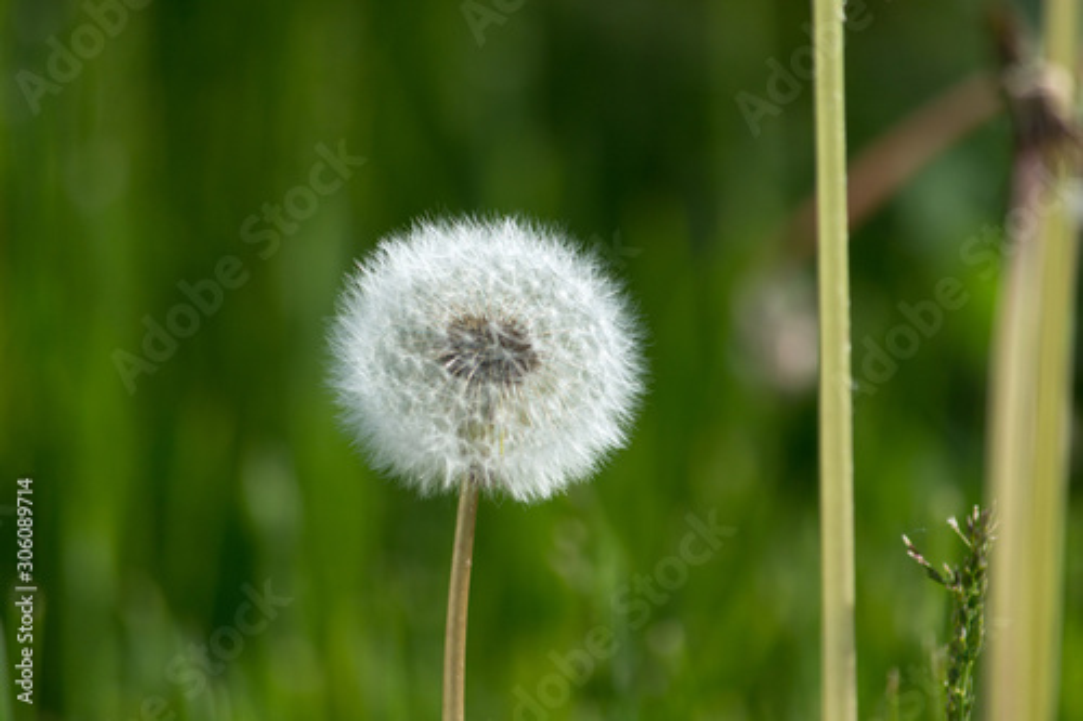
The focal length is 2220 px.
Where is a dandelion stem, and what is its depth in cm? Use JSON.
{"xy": [460, 602], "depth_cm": 29.6}
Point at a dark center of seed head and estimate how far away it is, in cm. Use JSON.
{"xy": [488, 351], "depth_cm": 33.0}
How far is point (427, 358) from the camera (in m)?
0.331
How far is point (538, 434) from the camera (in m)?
0.328
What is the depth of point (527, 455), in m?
0.324
